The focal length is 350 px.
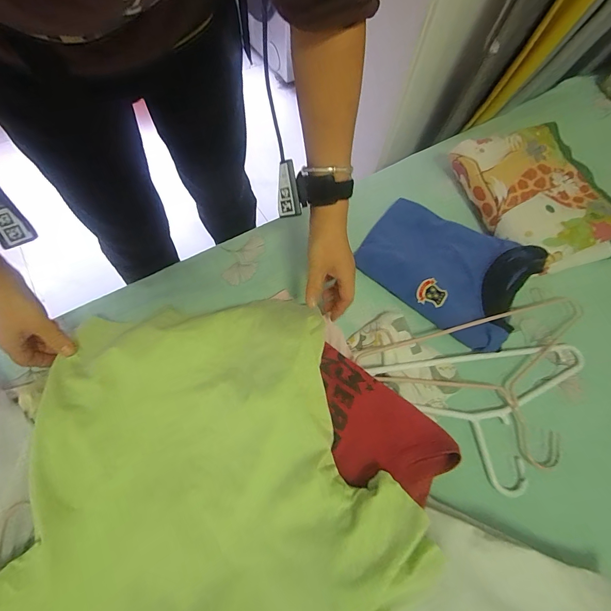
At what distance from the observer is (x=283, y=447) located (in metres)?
0.430

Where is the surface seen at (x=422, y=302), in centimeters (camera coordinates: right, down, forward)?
(18.3, -0.9, 54.6)

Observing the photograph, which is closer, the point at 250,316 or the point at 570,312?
the point at 250,316

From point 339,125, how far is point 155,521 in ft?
1.593

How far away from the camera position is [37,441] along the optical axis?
40.0 centimetres

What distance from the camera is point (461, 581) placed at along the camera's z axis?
0.387 m

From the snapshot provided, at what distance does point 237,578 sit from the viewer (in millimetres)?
395

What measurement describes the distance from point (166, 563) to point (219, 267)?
38.4 cm

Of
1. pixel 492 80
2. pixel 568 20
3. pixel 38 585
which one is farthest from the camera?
pixel 492 80

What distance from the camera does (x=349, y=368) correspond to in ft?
1.513

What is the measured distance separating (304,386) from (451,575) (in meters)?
0.240

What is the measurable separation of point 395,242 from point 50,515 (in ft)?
1.833

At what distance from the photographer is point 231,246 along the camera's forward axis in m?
0.591

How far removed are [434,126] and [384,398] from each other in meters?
0.654

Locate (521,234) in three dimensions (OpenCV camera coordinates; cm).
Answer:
(35.6, -12.0, 56.7)

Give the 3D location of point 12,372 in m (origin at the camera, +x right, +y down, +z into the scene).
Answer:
(-0.403, 0.089, 0.493)

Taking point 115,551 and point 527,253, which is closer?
point 115,551

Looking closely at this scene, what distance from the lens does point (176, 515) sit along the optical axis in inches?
16.75

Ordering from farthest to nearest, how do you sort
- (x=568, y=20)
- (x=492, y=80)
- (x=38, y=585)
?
1. (x=492, y=80)
2. (x=568, y=20)
3. (x=38, y=585)

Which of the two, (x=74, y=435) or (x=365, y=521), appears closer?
(x=365, y=521)

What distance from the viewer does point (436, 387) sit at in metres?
0.501

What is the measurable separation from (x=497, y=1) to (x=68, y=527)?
39.98 inches

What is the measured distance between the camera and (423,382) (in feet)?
1.651
